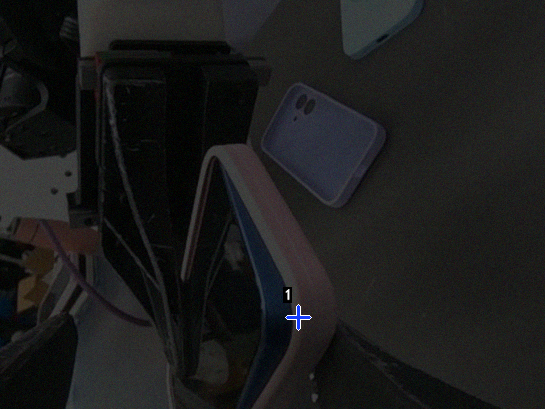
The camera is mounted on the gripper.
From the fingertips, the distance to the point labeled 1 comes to 4 centimetres.
